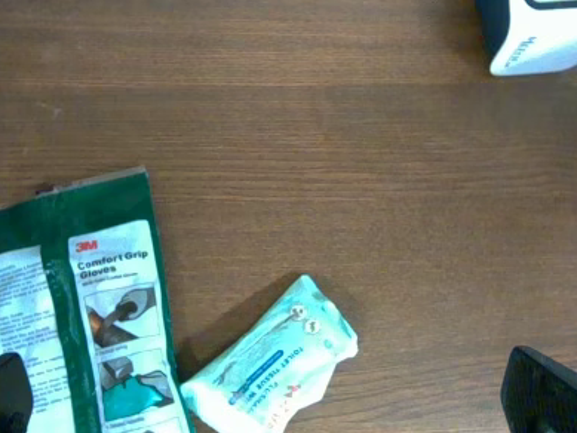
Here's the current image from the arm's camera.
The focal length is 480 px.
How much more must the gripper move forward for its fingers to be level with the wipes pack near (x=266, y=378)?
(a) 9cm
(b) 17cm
b
